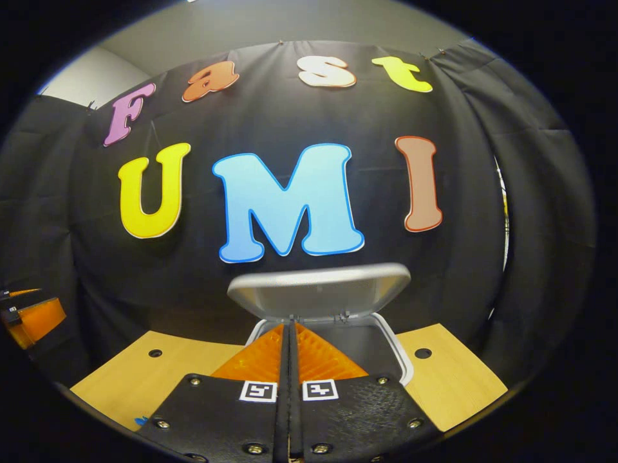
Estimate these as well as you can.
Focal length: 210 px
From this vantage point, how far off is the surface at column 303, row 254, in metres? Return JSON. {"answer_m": 0.476}
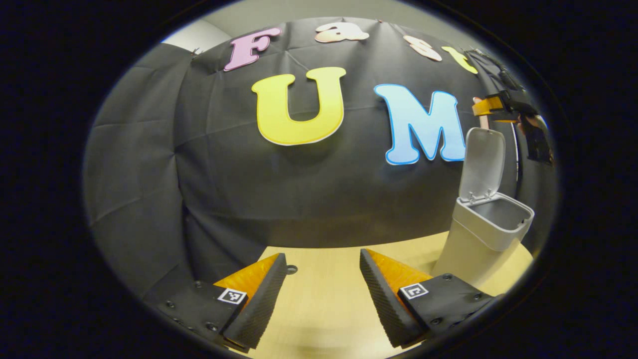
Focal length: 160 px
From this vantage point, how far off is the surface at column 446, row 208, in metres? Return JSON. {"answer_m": 0.488}
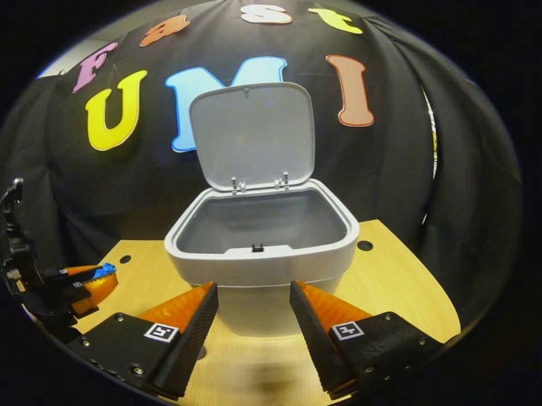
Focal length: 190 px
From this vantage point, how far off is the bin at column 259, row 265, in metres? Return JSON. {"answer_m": 0.137}
